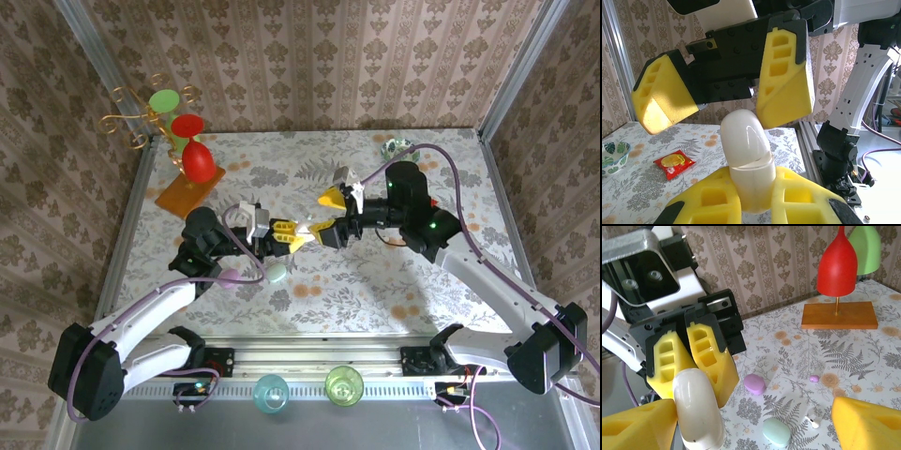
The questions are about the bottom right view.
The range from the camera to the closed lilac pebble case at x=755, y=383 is 44.5 centimetres.
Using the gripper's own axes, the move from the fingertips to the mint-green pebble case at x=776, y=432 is 4.5 centimetres to the right, 24.2 centimetres down and 17.1 centimetres forward.
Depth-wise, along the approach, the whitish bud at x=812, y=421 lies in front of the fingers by 18.8 centimetres.
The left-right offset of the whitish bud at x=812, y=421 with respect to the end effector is 12.0 centimetres to the right.
